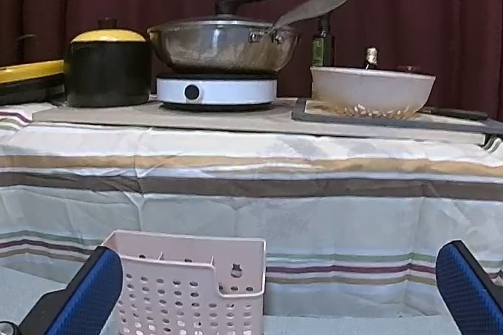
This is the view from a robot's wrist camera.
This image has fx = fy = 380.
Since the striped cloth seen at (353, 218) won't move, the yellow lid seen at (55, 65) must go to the right in the image to meet it.
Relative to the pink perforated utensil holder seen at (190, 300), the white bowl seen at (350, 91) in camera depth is farther.
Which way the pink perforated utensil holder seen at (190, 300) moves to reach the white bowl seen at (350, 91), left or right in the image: right.
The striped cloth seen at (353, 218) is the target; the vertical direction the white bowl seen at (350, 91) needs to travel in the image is down.
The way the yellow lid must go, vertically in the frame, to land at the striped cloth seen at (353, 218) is down.
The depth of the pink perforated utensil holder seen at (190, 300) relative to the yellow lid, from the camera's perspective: closer.
